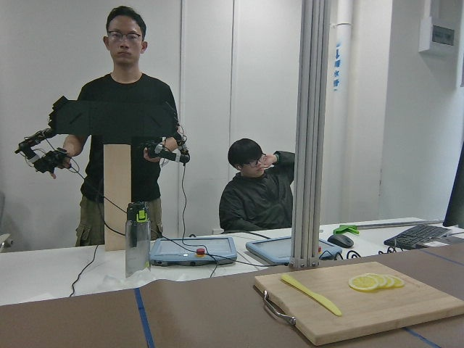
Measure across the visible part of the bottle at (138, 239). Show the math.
True size ≈ 6.5 cm
Opposite edges: (125, 239), (149, 239)
Apparent size = 149 − 125 = 24 px
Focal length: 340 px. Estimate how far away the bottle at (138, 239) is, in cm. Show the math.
Distance = focal length × true size ÷ apparent size = 340 × 6.5 ÷ 24 = 92.1 cm
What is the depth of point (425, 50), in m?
2.461
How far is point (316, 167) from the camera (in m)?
0.801
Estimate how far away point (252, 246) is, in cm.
122.9
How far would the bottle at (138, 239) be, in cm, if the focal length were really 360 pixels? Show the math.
Distance = focal length × true size ÷ apparent size = 360 × 6.5 ÷ 24 = 97.5 cm
